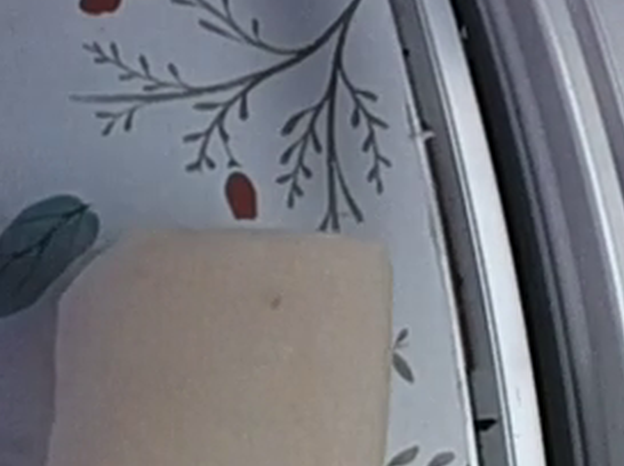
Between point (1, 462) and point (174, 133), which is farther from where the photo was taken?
point (174, 133)

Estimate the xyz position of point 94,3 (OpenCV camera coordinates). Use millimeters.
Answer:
(-37, -41, 130)

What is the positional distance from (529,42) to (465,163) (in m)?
0.034

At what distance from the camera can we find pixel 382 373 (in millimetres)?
95

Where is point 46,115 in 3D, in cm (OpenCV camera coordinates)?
(-4.2, -2.0, 12.0)

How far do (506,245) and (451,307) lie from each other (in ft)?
0.129

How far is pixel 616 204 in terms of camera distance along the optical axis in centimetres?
16.6

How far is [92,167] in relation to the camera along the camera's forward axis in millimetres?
121

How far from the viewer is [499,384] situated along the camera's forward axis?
0.532ft

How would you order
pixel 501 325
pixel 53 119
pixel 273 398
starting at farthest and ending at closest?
pixel 501 325
pixel 53 119
pixel 273 398

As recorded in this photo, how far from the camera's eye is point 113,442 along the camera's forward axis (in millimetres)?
78

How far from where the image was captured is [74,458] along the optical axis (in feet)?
0.257

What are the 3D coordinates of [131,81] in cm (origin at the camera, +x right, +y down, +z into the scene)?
(-3.0, -2.6, 12.8)

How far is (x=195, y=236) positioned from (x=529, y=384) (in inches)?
4.04

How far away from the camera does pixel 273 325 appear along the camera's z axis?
3.34 inches

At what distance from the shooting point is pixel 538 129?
0.582 ft

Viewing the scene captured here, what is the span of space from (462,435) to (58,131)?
0.282ft

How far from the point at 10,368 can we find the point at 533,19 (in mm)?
139

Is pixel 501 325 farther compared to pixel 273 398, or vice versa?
pixel 501 325

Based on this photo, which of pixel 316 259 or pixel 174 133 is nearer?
pixel 316 259

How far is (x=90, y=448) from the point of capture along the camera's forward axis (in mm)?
78

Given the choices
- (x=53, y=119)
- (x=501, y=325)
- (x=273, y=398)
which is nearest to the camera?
(x=273, y=398)
